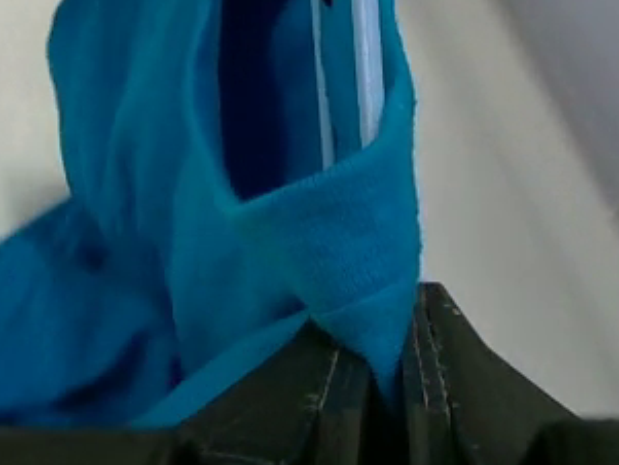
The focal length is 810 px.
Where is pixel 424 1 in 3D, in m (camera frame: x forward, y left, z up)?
(0.727, -0.106, 0.212)

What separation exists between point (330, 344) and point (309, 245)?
14 mm

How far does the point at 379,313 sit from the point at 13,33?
0.573m

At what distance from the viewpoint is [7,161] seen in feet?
1.863

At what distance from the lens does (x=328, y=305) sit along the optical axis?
0.106 m

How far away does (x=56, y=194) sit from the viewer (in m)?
0.567

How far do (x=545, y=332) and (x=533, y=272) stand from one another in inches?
1.95

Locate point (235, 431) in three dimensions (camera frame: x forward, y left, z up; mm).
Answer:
(81, 7, -19)

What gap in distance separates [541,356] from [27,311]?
365mm

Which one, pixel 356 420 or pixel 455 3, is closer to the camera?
pixel 356 420

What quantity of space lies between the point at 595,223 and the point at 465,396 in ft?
2.073

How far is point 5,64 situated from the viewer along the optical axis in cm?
59.6

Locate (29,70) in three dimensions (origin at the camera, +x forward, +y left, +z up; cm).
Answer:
(59.9, 20.1, 11.7)

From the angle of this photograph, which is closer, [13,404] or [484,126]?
[13,404]

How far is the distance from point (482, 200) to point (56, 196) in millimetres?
325

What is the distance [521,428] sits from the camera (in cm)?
7.7

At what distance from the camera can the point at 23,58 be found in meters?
0.602

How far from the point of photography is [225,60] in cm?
15.8

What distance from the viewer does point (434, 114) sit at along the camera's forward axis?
2.224 feet

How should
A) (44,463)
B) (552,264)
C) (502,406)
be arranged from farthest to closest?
1. (552,264)
2. (502,406)
3. (44,463)

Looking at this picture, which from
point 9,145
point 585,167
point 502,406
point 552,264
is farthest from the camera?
point 585,167

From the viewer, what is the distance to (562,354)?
61.6 centimetres
